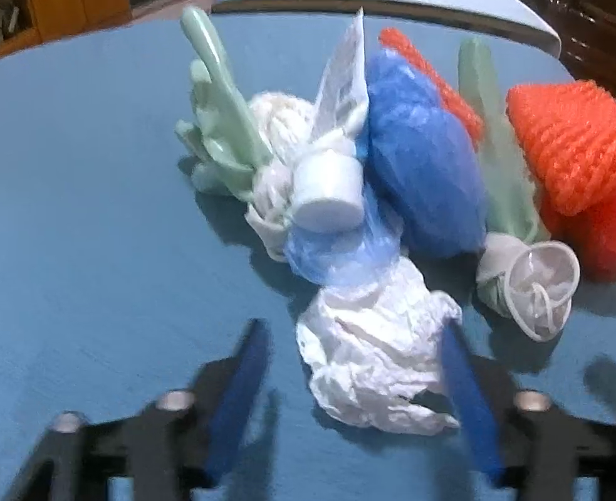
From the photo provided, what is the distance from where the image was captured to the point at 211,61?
6.72 inches

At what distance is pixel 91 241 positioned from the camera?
0.196m

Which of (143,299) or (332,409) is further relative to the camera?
(143,299)

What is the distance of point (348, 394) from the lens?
11.8cm

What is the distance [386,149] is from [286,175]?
4.6 centimetres

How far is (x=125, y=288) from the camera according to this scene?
0.573 ft

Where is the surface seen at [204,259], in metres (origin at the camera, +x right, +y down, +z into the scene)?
(-0.051, 0.004, 0.184)

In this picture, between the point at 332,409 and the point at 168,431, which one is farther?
the point at 332,409

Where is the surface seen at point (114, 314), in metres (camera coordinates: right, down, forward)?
(-0.093, 0.031, 0.165)

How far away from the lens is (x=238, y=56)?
34.5cm

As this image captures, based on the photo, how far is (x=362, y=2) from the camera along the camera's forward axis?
1.621ft

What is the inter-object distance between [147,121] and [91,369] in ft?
0.662

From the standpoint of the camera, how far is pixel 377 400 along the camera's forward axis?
0.382 feet

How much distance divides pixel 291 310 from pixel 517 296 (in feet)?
0.304

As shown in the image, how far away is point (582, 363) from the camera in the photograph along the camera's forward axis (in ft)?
0.435

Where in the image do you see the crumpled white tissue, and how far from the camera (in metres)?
(378,357), 0.121 metres

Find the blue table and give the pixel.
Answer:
[8, 231]

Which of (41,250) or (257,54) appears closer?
(41,250)

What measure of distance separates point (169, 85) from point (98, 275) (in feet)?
0.687
